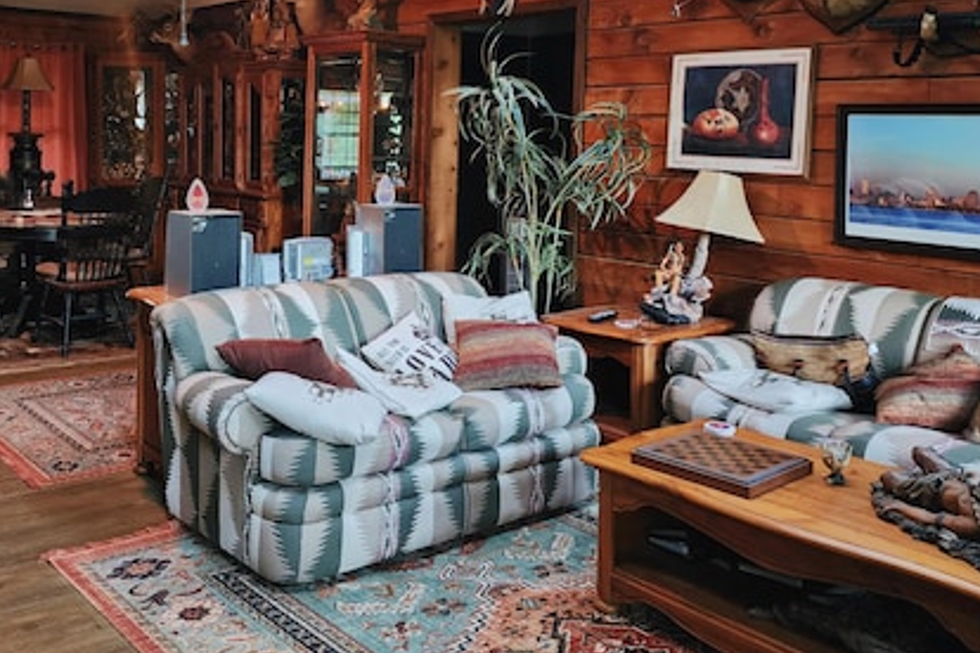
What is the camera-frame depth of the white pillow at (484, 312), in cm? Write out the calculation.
Edges: (441, 320), (530, 296)
Physical size parallel to the image plane ≈ 37.0 cm
Size in the image = √((530 - 441)² + (320 - 296)²) = 92 px
Focal length ≈ 970 px
Distance from the camera = focal length · physical size / size in the image = 970 · 37.0 / 92 = 390.1 cm
